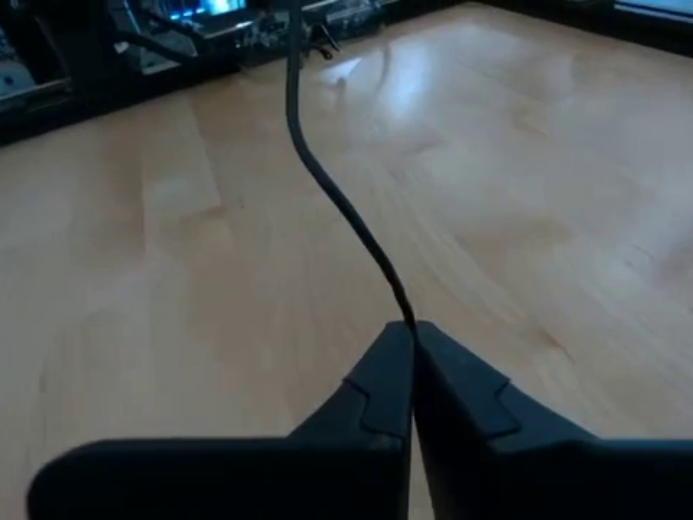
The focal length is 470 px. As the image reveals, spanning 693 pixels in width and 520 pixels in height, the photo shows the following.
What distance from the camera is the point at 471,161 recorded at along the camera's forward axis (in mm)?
243

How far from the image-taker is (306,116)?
1.077 ft

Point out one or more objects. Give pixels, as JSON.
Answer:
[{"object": "cord", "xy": [334, 197]}]

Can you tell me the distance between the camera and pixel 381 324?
6.76 inches

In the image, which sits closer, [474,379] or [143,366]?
[474,379]

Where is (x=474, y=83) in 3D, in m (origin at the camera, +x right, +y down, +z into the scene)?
(0.087, -0.120, 0.316)

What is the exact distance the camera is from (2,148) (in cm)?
40.5

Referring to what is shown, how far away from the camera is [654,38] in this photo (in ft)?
0.987

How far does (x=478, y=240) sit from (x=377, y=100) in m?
0.170

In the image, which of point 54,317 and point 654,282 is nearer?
point 654,282

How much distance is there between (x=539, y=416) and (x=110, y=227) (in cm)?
26.0

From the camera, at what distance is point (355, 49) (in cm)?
41.8

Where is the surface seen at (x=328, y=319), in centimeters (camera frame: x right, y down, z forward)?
(-0.7, 2.3, 17.9)

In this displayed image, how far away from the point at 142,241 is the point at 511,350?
190 millimetres

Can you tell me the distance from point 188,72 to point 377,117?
0.215 m

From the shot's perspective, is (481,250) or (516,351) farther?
(481,250)

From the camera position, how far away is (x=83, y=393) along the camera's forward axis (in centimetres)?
17.7

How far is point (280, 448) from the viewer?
35 mm
